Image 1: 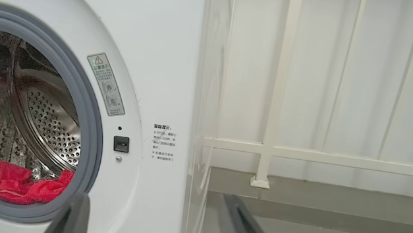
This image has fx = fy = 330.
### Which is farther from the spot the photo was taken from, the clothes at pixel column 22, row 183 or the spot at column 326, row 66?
The spot at column 326, row 66.

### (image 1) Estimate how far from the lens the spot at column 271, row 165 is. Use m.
1.51 m.

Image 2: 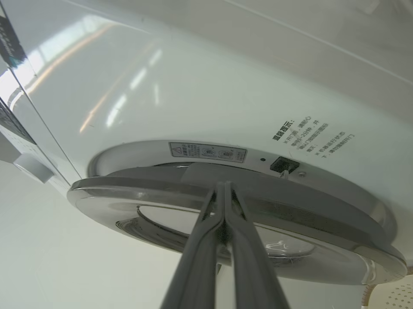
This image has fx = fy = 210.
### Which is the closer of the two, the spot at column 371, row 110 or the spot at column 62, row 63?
The spot at column 371, row 110.

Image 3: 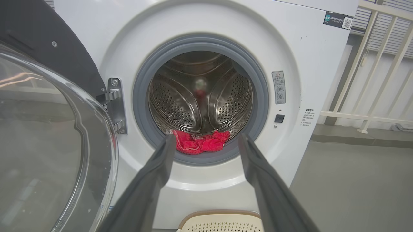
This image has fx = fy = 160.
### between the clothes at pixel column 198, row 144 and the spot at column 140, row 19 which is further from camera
The clothes at pixel column 198, row 144.

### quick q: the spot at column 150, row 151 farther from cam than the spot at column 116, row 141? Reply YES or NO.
YES.

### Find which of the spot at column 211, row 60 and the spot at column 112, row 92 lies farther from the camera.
The spot at column 211, row 60.

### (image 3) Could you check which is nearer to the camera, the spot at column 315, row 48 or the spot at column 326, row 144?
The spot at column 315, row 48.

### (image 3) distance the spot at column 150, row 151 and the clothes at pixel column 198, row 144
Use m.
0.14 m.

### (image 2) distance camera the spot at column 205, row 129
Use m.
0.16 m.

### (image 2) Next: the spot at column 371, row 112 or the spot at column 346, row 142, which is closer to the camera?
The spot at column 371, row 112.

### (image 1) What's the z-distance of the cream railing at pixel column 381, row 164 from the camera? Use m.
1.30 m.

